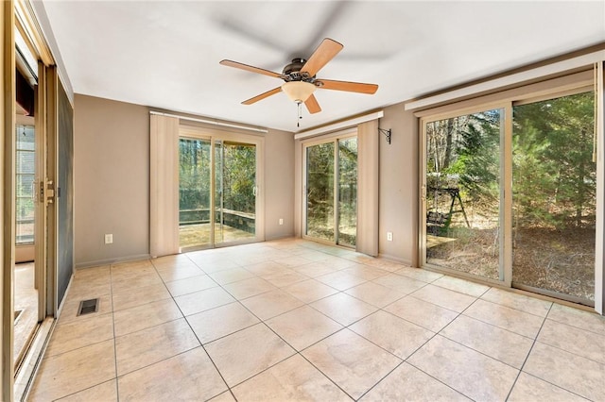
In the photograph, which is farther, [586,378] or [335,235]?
[335,235]

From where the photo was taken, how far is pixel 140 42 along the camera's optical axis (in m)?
2.16

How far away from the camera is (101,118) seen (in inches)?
135

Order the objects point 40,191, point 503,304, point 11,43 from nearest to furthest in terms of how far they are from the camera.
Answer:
point 11,43 → point 40,191 → point 503,304

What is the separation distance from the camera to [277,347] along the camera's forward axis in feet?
5.67

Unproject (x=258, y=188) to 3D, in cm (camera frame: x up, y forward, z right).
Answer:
(25, 498, -85)

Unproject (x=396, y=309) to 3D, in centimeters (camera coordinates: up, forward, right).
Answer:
(-95, 226, 82)

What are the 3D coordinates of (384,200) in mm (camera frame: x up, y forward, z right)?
(7, 3859, 1221)

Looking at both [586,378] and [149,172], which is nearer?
[586,378]

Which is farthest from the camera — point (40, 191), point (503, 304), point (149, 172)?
point (149, 172)

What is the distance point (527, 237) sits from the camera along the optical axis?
8.68 feet

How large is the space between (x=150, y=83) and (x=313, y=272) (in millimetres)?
2948

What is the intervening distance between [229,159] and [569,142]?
4.42 meters

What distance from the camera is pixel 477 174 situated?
2.97 m

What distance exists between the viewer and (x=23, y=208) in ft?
11.5

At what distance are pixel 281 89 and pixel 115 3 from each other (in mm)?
1273

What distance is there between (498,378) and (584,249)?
1786 mm

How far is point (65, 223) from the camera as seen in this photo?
101 inches

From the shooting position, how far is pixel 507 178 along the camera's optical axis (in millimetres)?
2709

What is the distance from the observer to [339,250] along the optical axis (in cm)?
441

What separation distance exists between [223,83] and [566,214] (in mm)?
3723

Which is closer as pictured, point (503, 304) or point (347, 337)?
point (347, 337)

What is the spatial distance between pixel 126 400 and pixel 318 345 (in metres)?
1.09
